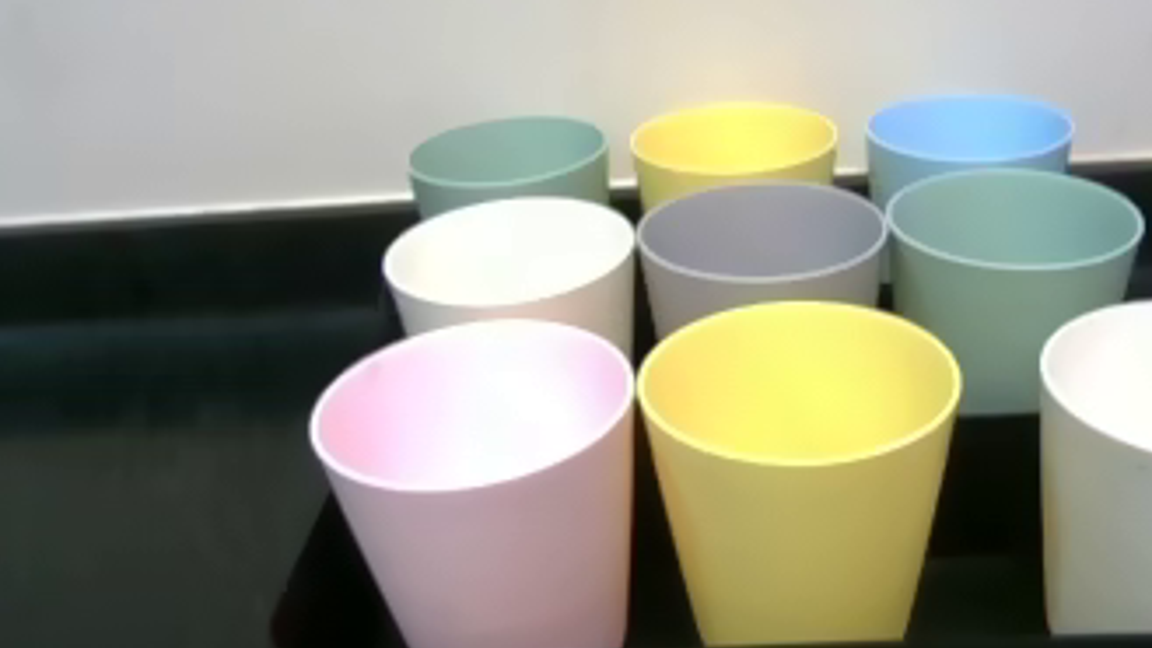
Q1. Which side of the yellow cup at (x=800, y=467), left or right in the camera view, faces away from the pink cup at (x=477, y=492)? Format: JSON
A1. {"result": "right"}

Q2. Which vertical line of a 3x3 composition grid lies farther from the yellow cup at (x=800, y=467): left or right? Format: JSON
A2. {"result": "left"}

